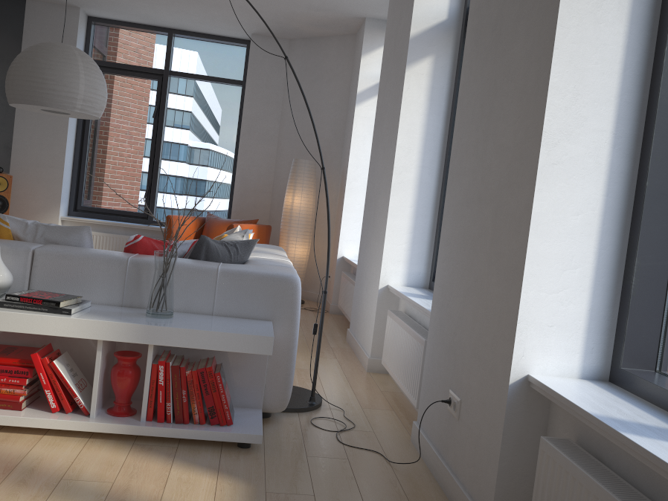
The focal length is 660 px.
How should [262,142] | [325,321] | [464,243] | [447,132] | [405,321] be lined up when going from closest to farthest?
1. [464,243]
2. [405,321]
3. [447,132]
4. [325,321]
5. [262,142]

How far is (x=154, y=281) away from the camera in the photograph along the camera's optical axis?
9.42 ft

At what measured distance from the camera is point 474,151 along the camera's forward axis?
2.74 m

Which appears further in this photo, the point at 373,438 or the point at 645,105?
the point at 373,438

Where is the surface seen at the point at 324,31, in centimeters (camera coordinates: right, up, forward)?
(-10, 242, 726)

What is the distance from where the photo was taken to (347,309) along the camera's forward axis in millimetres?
5920

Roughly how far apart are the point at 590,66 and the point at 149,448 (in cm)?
219

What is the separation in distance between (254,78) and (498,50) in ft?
18.3

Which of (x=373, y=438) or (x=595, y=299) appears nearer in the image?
(x=595, y=299)

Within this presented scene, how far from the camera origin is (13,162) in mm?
7541

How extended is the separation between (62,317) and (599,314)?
2.02 metres

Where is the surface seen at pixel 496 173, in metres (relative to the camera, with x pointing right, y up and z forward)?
(0.61, 0.29, 2.46)

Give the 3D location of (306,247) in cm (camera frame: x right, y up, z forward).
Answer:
(-29, 4, 708)

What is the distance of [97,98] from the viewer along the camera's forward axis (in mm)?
4125

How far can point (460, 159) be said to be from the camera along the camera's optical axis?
2.92m

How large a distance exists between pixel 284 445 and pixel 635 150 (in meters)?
1.86

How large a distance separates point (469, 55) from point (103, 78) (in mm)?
2433

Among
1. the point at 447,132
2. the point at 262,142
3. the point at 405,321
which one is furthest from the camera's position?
the point at 262,142

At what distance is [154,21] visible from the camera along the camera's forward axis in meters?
7.74

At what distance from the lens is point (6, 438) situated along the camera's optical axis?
263 cm

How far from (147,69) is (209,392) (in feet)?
20.2

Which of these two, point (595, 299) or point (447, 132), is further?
point (447, 132)

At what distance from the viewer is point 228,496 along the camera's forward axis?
2.36 meters
